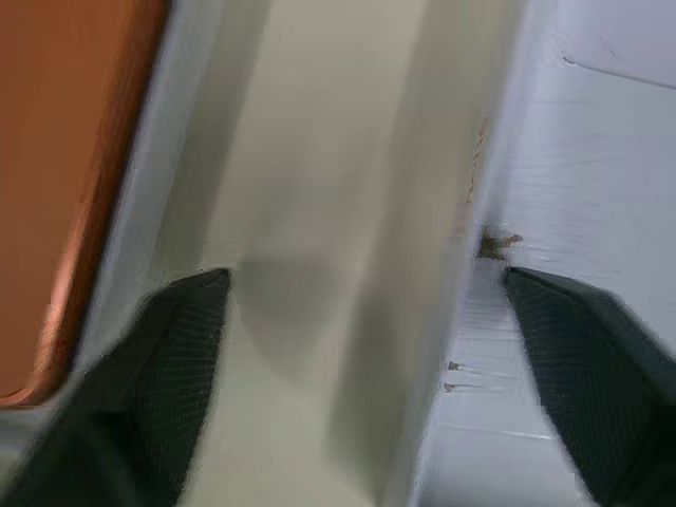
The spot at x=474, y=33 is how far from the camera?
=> 108 mm
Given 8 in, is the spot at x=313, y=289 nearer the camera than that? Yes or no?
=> yes
